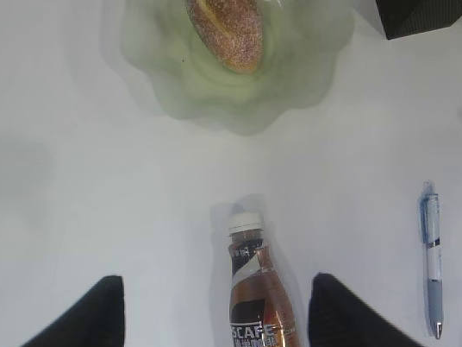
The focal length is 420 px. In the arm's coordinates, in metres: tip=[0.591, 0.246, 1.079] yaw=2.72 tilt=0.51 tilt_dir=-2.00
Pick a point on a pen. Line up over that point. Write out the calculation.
Pen: pixel (431, 211)
Spot straight below the gripper: (210, 269)
Offset right in the picture ≈ 0.216 m
Offset up in the picture ≈ 0.060 m
Picture right, in the arm's axes = (cos(yaw), sin(yaw)) = (cos(2.72), sin(2.72)) = (-0.912, 0.409)
Picture up, in the arm's axes = (-sin(yaw), cos(yaw)) = (-0.409, -0.912)
Move = offset right × picture right + offset up × picture up = 0.216 × (-0.912, 0.409) + 0.060 × (-0.409, -0.912) = (-0.222, 0.034) m
Goal = tip + move = (0.591, 0.246) + (-0.222, 0.034) = (0.369, 0.280) m
Distance to move = √((-0.222)² + 0.034²) = 0.225 m
Lined up to begin with (within 0.02 m)? 0.225 ≥ 0.02, so no
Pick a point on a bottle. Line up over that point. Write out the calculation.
Bottle: pixel (265, 336)
Spot straight below the gripper: (210, 269)
Offset right in the picture ≈ 0.047 m
Offset up in the picture ≈ -0.053 m
Picture right, in the arm's axes = (cos(yaw), sin(yaw)) = (cos(2.72), sin(2.72)) = (-0.912, 0.409)
Picture up, in the arm's axes = (-sin(yaw), cos(yaw)) = (-0.409, -0.912)
Move = offset right × picture right + offset up × picture up = 0.047 × (-0.912, 0.409) + (-0.053) × (-0.409, -0.912) = (-0.021, 0.068) m
Goal = tip + move = (0.591, 0.246) + (-0.021, 0.068) = (0.570, 0.314) m
Distance to move = √((-0.021)² + 0.068²) = 0.071 m
Lined up to begin with (within 0.02 m)? 0.071 ≥ 0.02, so no
